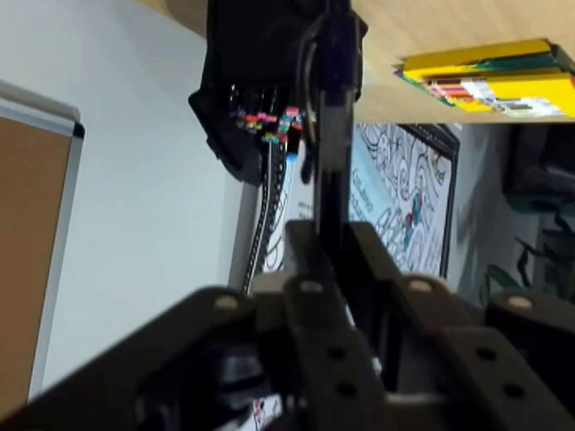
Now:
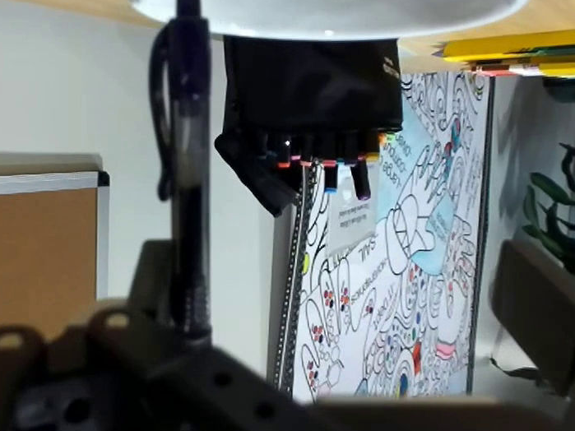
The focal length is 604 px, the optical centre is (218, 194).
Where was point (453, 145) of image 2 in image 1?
[414, 218]
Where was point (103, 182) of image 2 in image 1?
[78, 133]
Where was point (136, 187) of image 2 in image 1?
[108, 151]
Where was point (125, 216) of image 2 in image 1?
[94, 176]
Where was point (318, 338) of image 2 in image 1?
hidden
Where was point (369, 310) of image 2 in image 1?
hidden
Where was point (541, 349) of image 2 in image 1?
on the gripper
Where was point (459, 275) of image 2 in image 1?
hidden
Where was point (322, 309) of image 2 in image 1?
hidden
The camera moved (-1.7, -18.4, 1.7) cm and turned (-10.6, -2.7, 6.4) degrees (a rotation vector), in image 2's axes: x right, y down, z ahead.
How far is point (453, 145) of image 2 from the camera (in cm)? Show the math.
Match in image 1: (414, 218)
Lens distortion: small
Without the rotation = (414, 218) rotated by (10.6, 2.7, -6.4) degrees = (444, 81)
Disparity in y = 81 - 145 = -64 px
Pixels from centre = 81 - 194 = -113 px
Depth = (focal length * move down - pixels from centre * move ahead) / disparity = (604 * (-18.4) - (-113) * 1.7) / (-64) = (-11113.6 - (-192.1)) / (-64) = -10921.5 / (-64) = 170.6 cm
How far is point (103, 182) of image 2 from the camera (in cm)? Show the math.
Match in image 1: (78, 133)
Lens distortion: small
Without the rotation = (78, 133) rotated by (10.6, 2.7, -6.4) degrees = (91, 33)
Disparity in y = 33 - 182 = -149 px
Pixels from centre = 33 - 194 = -161 px
Depth = (focal length * move down - pixels from centre * move ahead) / disparity = (604 * (-18.4) - (-161) * 1.7) / (-149) = (-11113.6 - (-273.7)) / (-149) = -10839.9 / (-149) = 72.8 cm
